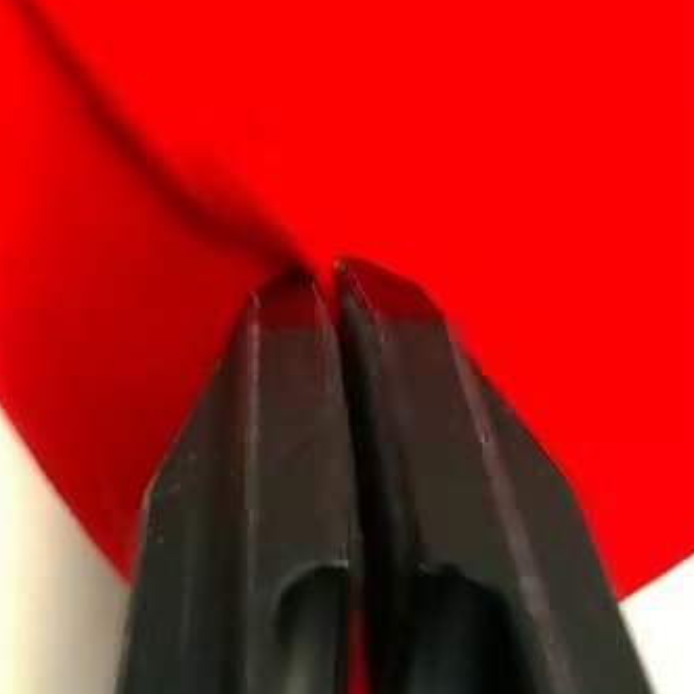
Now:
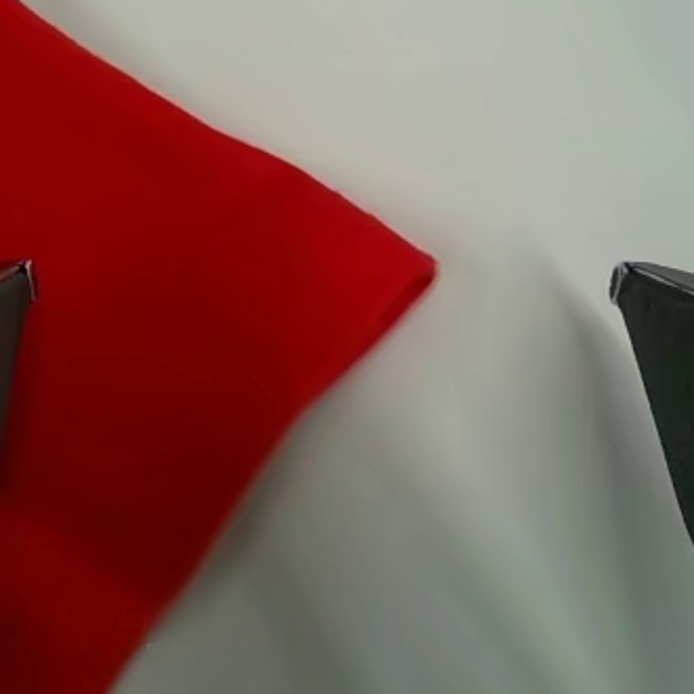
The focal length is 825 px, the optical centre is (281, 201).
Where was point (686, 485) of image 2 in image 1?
on the gripper
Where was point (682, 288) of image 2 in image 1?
on the gripper
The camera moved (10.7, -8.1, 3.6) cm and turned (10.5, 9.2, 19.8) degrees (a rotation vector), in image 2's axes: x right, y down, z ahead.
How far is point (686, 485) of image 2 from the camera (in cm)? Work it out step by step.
Same point in image 1: it moves with the camera, so can't triangulate
Estimated depth ≈ 8.5 cm
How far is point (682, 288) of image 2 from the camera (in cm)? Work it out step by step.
Same point in image 1: it moves with the camera, so can't triangulate
Estimated depth ≈ 8.6 cm
